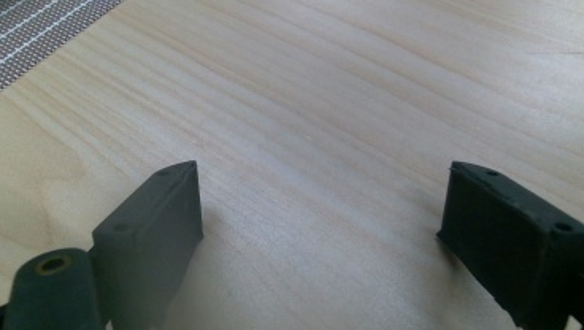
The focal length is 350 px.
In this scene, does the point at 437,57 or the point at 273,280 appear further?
the point at 437,57

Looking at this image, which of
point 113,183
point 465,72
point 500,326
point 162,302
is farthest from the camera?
point 465,72

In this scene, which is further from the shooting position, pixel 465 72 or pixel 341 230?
pixel 465 72

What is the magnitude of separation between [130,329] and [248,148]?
0.221 ft

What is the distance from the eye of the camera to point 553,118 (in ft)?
0.408

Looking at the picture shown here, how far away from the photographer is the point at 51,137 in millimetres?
120

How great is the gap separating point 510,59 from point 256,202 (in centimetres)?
11.8

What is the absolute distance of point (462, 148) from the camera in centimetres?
11.8

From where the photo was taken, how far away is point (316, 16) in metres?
0.151

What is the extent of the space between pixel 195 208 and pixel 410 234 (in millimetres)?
63

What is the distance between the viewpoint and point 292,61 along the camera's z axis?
138 millimetres

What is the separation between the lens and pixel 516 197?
0.071 meters

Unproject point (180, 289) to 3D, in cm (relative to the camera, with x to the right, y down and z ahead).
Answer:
(-3.1, 3.5, 9.6)

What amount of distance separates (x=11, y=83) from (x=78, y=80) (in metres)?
0.025

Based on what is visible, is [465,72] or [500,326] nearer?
[500,326]

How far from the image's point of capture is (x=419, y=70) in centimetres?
13.6

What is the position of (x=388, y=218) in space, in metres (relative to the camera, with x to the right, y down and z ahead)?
(0.030, 0.016, 0.106)

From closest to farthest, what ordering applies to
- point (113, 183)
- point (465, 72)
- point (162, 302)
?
point (162, 302) < point (113, 183) < point (465, 72)

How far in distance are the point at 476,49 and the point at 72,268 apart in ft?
0.509

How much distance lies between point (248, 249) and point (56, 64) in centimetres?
11.1

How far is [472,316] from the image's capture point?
93 mm

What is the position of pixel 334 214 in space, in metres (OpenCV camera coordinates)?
(0.013, 0.015, 0.107)

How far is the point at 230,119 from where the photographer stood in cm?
12.4
